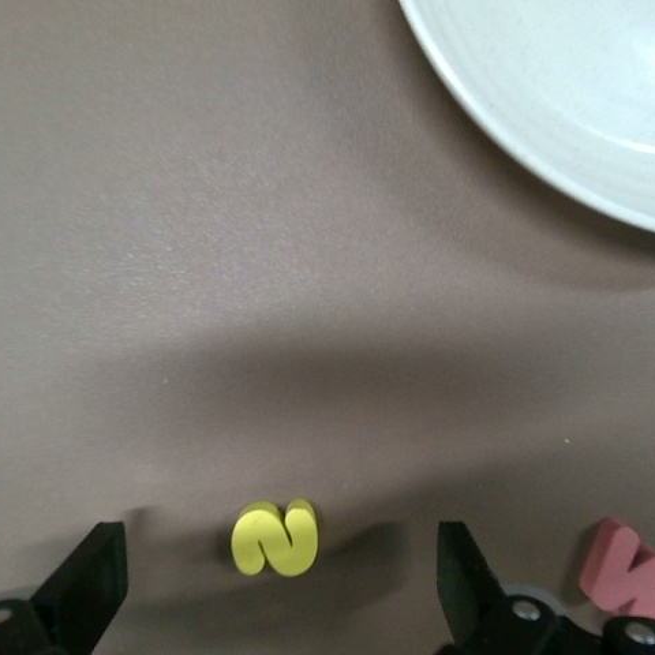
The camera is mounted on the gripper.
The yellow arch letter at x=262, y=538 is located 1.5 centimeters from the end effector's fingertips.
